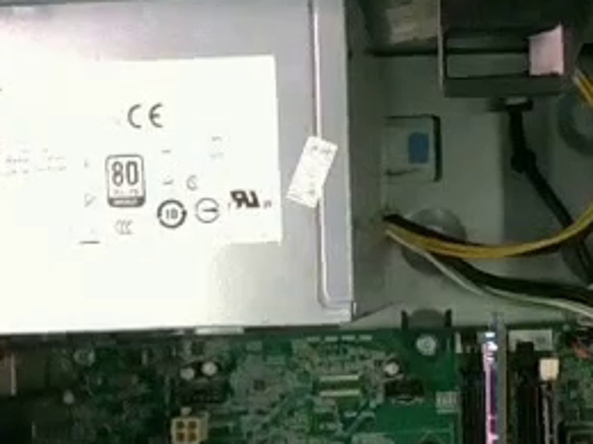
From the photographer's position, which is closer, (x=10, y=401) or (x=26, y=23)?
(x=26, y=23)

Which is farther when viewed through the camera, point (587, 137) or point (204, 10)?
point (587, 137)

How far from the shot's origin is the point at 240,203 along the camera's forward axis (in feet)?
0.695

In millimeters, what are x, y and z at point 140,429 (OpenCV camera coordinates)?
(-59, 80, 357)

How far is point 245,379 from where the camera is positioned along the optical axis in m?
0.352

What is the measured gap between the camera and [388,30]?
0.280 metres

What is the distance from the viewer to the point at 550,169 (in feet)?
1.144

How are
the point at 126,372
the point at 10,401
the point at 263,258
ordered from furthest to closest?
1. the point at 126,372
2. the point at 10,401
3. the point at 263,258

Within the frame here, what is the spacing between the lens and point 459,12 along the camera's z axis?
0.208 meters

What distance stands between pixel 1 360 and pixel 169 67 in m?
0.157

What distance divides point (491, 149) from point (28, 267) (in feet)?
0.642

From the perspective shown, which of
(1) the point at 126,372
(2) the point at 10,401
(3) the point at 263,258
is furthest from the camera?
(1) the point at 126,372

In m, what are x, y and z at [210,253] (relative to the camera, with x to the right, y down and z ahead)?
(-0.019, 0.007, 0.212)

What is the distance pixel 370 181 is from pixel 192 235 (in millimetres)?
79

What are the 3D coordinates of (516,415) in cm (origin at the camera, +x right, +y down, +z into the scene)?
(8.2, 7.3, 32.9)

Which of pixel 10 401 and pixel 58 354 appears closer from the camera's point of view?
pixel 10 401

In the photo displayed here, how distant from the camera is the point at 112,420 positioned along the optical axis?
1.177 feet

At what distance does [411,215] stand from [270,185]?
154 mm

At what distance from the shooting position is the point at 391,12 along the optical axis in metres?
0.274

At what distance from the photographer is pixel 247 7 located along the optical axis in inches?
8.43

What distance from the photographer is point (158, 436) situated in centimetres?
35.0

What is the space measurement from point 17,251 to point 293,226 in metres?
0.064

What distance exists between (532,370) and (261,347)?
103mm
